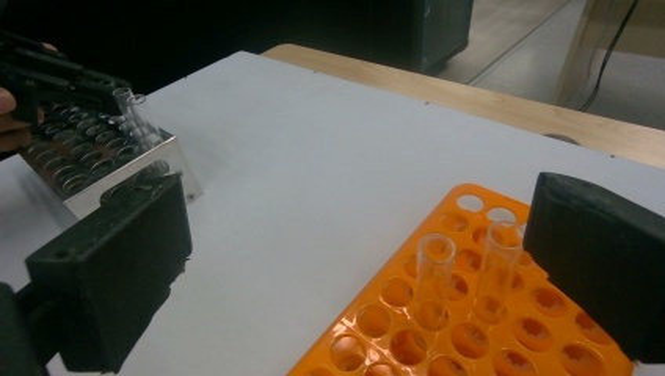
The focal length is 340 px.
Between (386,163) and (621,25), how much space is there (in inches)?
48.92

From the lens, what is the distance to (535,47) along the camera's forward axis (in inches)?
80.01

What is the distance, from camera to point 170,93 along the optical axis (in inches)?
21.71

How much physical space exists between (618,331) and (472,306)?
124 mm

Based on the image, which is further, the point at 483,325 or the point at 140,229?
the point at 483,325

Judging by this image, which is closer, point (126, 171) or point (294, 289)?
point (294, 289)

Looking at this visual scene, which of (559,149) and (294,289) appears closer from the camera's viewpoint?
(294,289)

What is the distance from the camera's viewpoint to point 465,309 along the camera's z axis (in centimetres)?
18.6

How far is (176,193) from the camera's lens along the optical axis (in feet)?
0.261

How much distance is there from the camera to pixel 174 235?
3.08 inches

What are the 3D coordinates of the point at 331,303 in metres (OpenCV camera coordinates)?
(0.000, 0.085, 0.251)

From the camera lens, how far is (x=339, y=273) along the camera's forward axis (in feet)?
0.883

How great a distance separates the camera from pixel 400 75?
54.1 centimetres

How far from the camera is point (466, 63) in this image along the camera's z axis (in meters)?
1.976

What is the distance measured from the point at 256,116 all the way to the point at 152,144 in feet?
0.584

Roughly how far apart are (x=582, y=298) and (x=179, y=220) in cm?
9.2

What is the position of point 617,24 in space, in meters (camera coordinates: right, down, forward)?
(0.948, -0.545, 1.129)

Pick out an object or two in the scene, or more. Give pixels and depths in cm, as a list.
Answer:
- orange rack (377, 325): 18.8 cm
